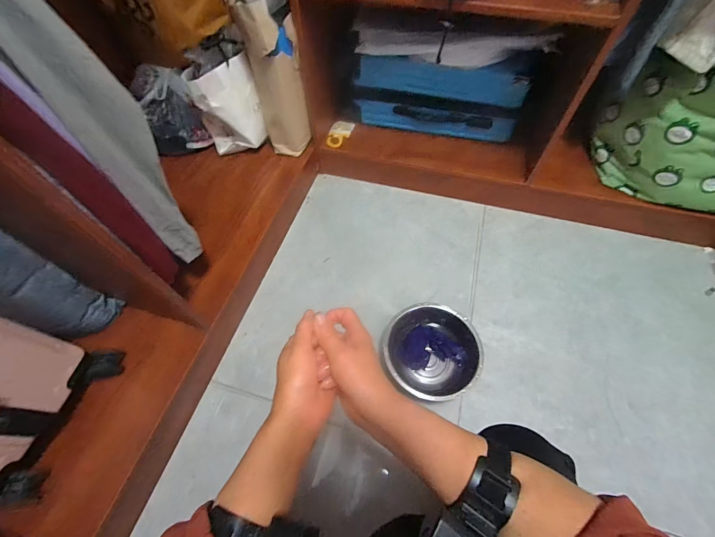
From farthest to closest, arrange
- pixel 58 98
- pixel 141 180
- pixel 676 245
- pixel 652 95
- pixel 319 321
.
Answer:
pixel 676 245, pixel 652 95, pixel 141 180, pixel 58 98, pixel 319 321

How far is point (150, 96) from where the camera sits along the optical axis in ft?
3.14

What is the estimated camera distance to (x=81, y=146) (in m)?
0.47

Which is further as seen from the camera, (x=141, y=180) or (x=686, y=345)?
(x=686, y=345)

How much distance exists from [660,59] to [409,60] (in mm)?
594

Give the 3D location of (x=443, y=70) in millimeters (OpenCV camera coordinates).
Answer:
(254, -585, 933)

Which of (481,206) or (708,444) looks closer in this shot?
(708,444)

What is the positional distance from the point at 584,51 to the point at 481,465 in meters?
0.96

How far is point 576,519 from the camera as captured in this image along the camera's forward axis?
0.784 ft

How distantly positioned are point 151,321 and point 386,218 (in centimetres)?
71.8

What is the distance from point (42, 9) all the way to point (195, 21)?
616 mm

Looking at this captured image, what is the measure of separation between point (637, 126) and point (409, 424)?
98.1cm

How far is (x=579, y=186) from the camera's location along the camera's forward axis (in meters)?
1.01

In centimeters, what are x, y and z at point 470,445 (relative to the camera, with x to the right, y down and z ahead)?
(9.9, 15.5, 27.7)

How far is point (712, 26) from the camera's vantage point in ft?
2.00

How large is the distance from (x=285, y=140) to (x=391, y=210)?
0.41 meters

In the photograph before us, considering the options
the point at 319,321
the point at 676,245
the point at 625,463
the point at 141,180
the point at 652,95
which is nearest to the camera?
the point at 319,321

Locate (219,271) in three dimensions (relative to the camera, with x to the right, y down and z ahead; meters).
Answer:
(-0.355, 0.008, 0.810)

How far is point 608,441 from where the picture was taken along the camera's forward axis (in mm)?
683

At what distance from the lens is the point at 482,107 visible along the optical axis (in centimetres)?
96.7

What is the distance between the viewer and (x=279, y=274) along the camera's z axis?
0.93m

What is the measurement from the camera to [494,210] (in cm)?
104.0

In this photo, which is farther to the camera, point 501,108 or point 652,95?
point 501,108
